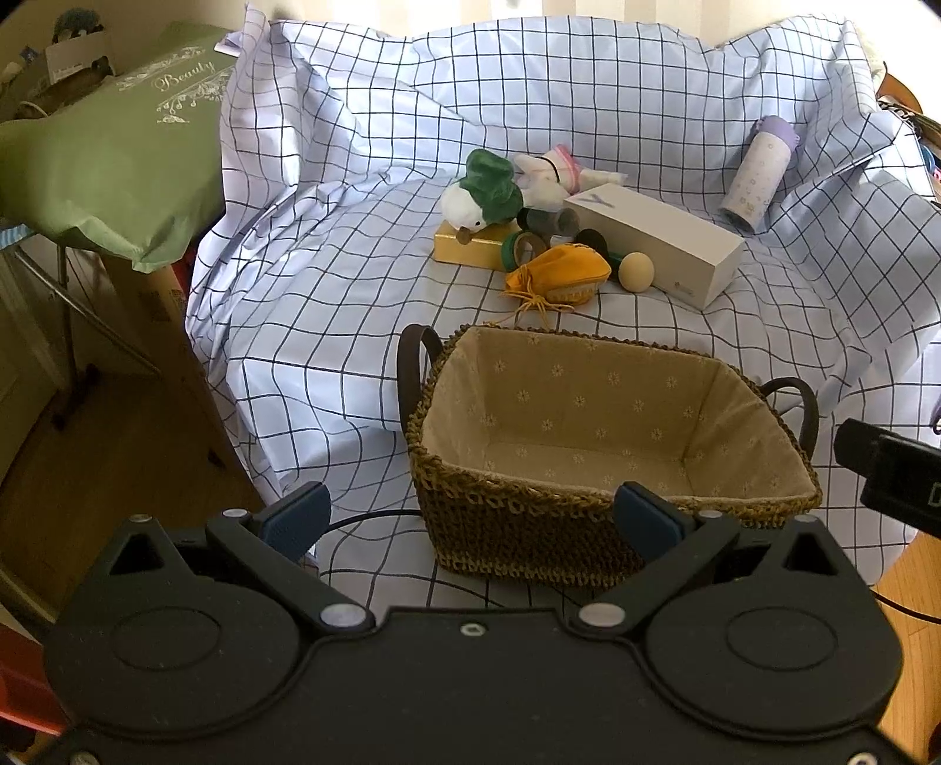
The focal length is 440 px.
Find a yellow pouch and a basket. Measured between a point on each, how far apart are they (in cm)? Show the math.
Yellow pouch: pixel (560, 280), depth ≈ 32.8 cm
Basket: pixel (524, 428), depth ≈ 34.6 cm
Difference in the image plane ≈ 11.8 cm
Depth difference = 34.6 - 32.8 = 1.8 cm
Total distance = sqrt(difference in the image plane^2 + depth difference^2) = sqrt(11.8^2 + 1.8^2) = 11.9 cm
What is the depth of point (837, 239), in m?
0.357
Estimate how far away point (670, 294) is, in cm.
38.3
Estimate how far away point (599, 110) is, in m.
0.517
